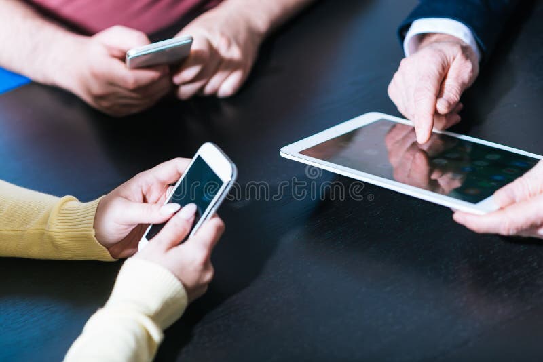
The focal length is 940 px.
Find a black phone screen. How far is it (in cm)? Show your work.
Location: (193, 191)
Opposite edges: (150, 239), (212, 169)
Size in pixels = √((212 - 150)² + (239 - 169)²) = 94 px
Physical size ≈ 8.9 cm
Depth = focal length · physical size / size in pixels = 940 · 8.9 / 94 = 89.0 cm
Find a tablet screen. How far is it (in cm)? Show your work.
Location: (424, 160)
Opposite edges: (300, 152), (522, 174)
Size in pixels = √((522 - 300)² + (174 - 152)²) = 223 px
Physical size ≈ 23.3 cm
Depth = focal length · physical size / size in pixels = 940 · 23.3 / 223 = 98.2 cm
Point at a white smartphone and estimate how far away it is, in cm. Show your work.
Location: (200, 187)
Opposite edges: (142, 248), (226, 156)
Size in pixels = √((226 - 142)² + (248 - 156)²) = 125 px
Physical size ≈ 11.8 cm
Depth = focal length · physical size / size in pixels = 940 · 11.8 / 125 = 88.7 cm
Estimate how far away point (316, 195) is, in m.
0.995
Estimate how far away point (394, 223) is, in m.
0.937
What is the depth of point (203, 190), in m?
0.884
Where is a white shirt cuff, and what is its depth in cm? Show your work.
Location: (440, 28)
Opposite edges: (405, 34), (472, 33)
Size in pixels = √((472 - 405)² + (34 - 33)²) = 67 px
Physical size ≈ 8.9 cm
Depth = focal length · physical size / size in pixels = 940 · 8.9 / 67 = 124.9 cm
